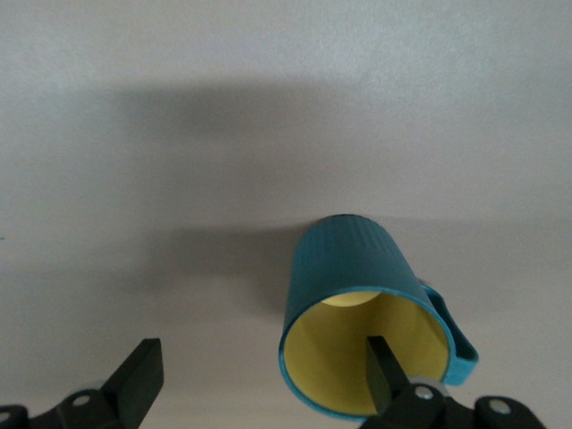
range to the cup at (345, 259) (mm)	177
range to the spot at (355, 406) (mm)	181
range to the spot at (277, 249) (mm)	243
range to the spot at (172, 287) (mm)	258
range to the spot at (37, 181) (mm)	233
range to the spot at (46, 171) (mm)	230
